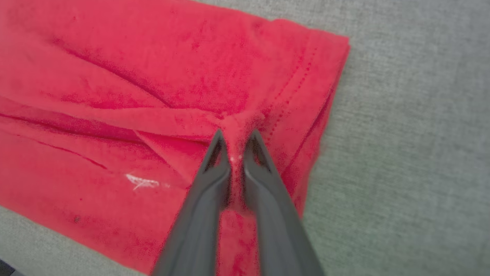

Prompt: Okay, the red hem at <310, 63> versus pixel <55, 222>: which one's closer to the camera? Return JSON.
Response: {"answer": "red hem at <310, 63>"}

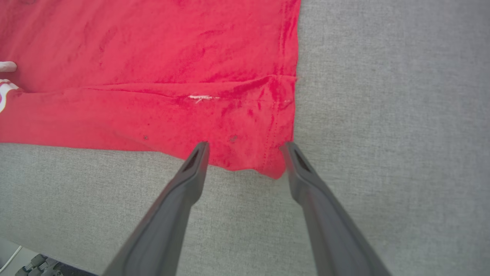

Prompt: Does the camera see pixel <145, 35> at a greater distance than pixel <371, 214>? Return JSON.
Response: {"answer": true}

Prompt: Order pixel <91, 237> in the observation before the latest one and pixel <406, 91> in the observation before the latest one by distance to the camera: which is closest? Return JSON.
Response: {"answer": "pixel <406, 91> in the observation before the latest one"}

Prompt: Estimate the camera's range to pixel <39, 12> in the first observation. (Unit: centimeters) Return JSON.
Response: {"answer_cm": 14.1}

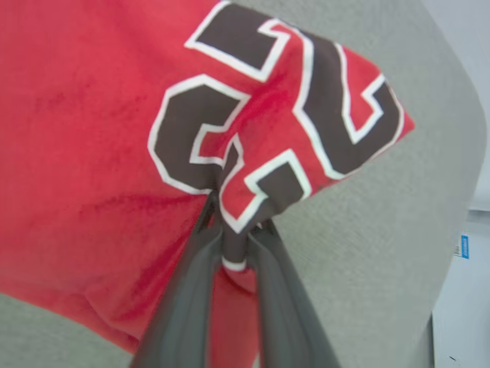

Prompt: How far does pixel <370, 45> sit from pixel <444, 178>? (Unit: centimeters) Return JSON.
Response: {"answer_cm": 16.1}

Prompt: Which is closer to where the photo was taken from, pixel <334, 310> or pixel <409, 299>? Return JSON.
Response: {"answer": "pixel <334, 310>"}

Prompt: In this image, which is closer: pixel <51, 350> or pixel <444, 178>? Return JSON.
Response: {"answer": "pixel <51, 350>"}

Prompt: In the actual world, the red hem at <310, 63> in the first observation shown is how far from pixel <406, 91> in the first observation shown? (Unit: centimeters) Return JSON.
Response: {"answer_cm": 4.6}

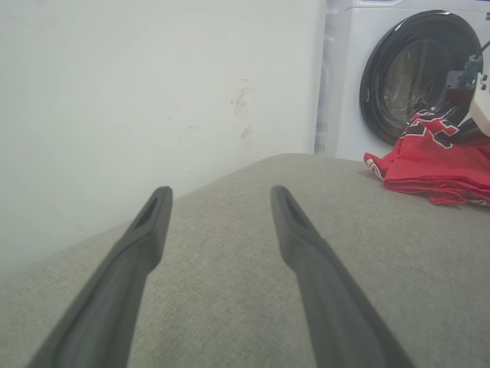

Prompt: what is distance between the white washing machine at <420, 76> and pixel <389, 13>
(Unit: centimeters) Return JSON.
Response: {"answer_cm": 25.2}

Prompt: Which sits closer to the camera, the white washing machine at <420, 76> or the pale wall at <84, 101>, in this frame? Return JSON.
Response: {"answer": "pale wall"}

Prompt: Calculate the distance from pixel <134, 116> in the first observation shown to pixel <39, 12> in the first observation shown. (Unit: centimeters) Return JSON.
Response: {"answer_cm": 9.5}

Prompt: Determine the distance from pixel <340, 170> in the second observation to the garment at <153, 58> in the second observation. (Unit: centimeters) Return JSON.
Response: {"answer_cm": 20.3}

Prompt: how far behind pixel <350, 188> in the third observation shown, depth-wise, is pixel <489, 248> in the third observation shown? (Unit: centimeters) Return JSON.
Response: {"answer_cm": 45.0}

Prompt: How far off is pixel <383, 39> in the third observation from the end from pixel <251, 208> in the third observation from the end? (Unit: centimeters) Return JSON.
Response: {"answer_cm": 19.3}

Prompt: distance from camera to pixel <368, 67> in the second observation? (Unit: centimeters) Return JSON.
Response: {"answer_cm": 16.2}

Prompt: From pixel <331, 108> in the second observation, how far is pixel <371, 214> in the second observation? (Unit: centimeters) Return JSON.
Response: {"answer_cm": 9.2}

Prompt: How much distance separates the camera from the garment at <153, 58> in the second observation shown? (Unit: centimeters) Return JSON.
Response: {"answer_cm": 18.5}

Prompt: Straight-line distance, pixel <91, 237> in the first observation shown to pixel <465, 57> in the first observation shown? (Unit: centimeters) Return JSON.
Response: {"answer_cm": 20.9}

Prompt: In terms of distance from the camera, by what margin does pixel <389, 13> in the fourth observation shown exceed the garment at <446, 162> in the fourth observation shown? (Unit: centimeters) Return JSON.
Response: {"answer_cm": 51.9}

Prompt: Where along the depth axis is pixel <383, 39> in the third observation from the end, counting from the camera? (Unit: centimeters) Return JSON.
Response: {"answer_cm": 16.6}

